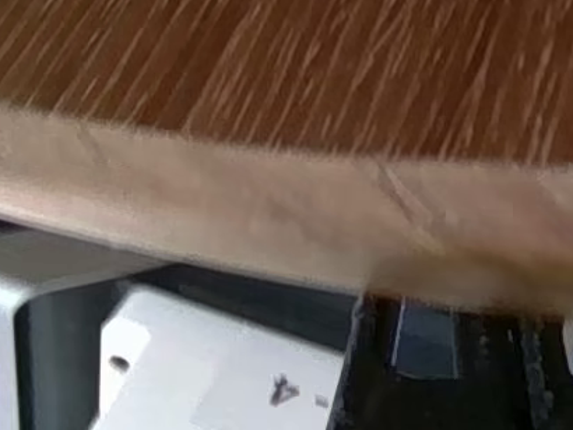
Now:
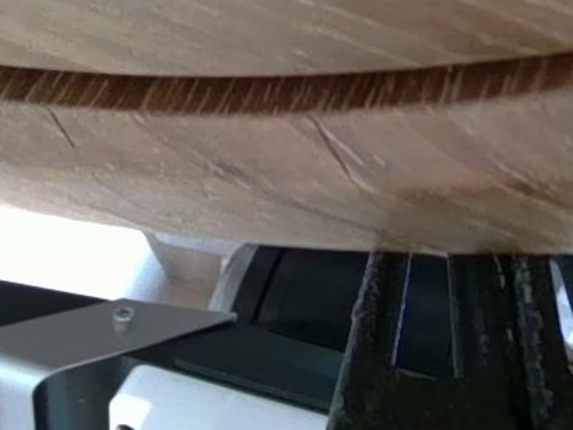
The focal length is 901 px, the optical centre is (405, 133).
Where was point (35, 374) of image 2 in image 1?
[18, 294]
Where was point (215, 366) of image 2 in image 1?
[226, 295]
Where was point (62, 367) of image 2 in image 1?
[49, 288]
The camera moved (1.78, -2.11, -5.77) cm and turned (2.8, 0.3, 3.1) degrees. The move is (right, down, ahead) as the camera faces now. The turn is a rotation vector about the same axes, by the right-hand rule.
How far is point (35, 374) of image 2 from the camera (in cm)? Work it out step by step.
Same point in image 1: (18, 294)
Lens distortion: small
With the camera's turn undone = (18, 294) rotated by (-2.8, -0.3, -3.1) degrees = (19, 361)
Disparity in x = 19 - 35 = -16 px
Pixels from centre = 19 - 405 = -386 px
Depth = (focal length * move right - pixels from centre * move ahead) / disparity = (901 * 1.78 - (-386) * (-5.77)) / (-16) = (1603.78 - 2227.22) / (-16) = -623.44 / (-16) = 39.0 cm
